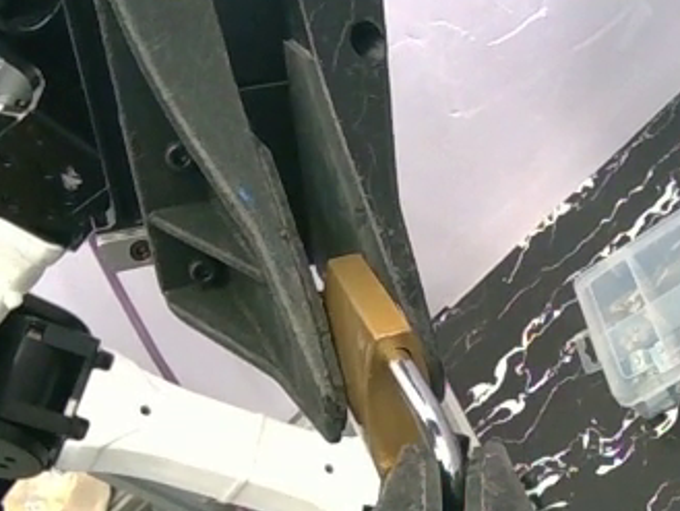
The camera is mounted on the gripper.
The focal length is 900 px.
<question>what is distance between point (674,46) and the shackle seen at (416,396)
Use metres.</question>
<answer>About 0.769 metres, straight-line.</answer>
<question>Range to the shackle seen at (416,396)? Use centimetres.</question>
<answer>15.2 centimetres from the camera.</answer>
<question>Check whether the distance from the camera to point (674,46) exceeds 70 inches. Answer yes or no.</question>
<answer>No</answer>
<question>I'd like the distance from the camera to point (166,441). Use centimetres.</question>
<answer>Point (166,441) sits about 54.2 centimetres away.</answer>
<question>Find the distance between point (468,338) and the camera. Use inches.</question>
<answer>Estimated at 33.0 inches.</answer>
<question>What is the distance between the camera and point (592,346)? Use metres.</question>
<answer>About 0.719 metres from the camera.</answer>
